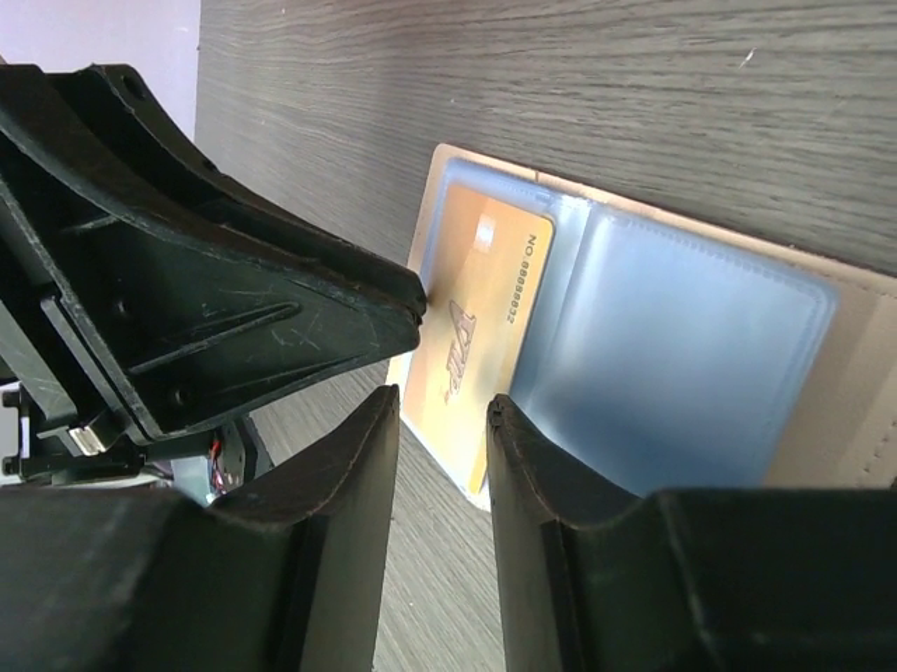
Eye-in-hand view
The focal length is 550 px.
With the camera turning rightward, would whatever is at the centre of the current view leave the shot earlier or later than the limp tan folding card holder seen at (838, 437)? Earlier.
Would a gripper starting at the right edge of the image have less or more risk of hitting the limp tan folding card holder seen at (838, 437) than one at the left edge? More.
